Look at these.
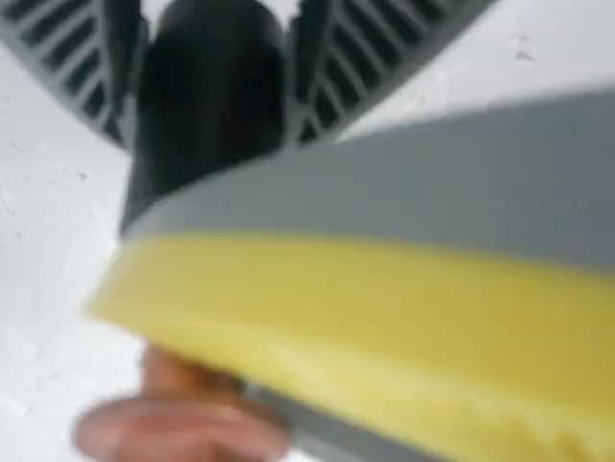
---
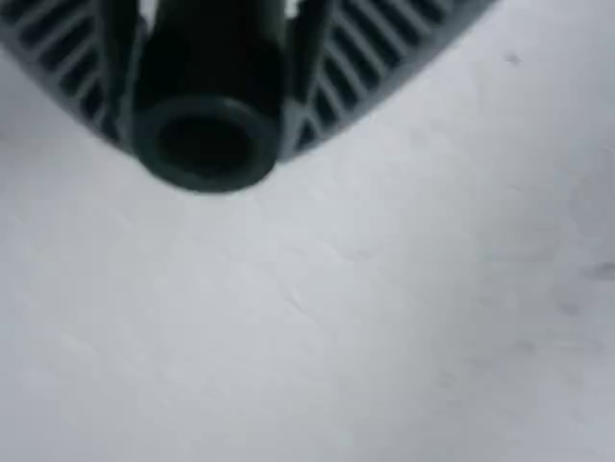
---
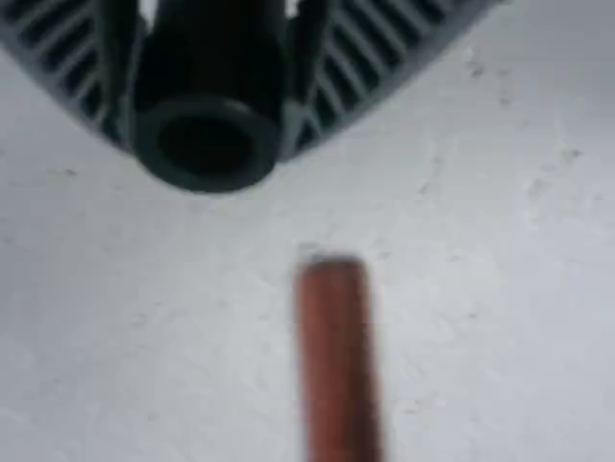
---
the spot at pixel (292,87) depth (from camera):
3.2 inches.
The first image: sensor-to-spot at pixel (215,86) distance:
3.2 inches.
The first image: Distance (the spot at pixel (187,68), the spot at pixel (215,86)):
0.3 inches.
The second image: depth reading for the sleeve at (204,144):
2.7 inches.
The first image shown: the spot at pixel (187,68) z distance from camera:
3.3 inches.
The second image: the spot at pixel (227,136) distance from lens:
2.8 inches.
